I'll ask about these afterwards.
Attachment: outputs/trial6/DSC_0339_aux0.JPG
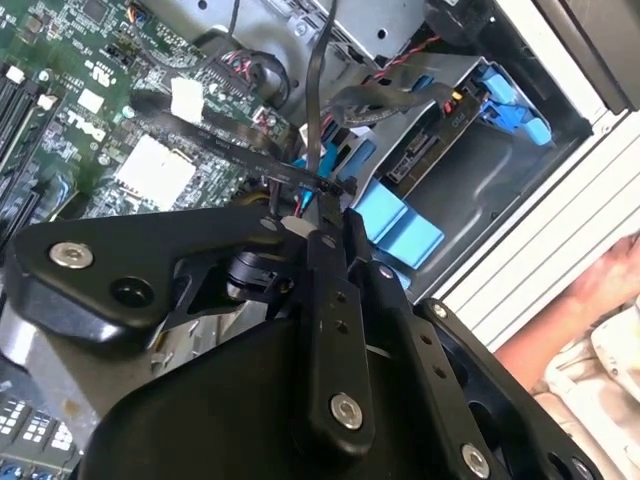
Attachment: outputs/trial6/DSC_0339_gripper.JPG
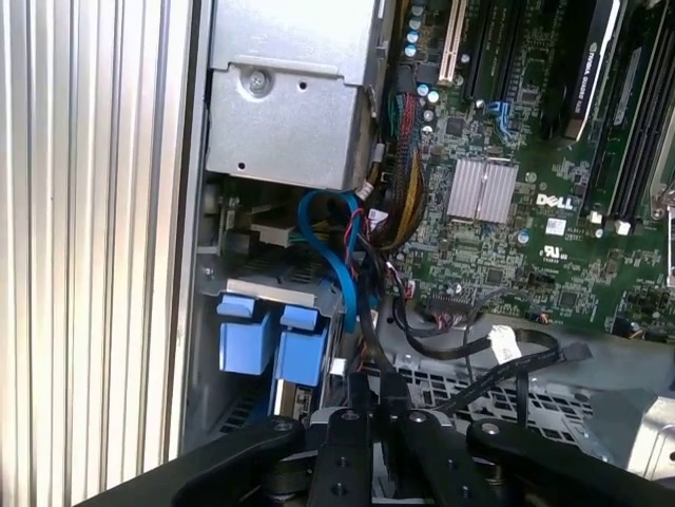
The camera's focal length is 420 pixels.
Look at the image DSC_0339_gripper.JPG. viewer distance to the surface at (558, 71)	10 in
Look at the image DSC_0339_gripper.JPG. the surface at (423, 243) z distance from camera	13 in
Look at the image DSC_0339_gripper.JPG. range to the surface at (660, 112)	11 in
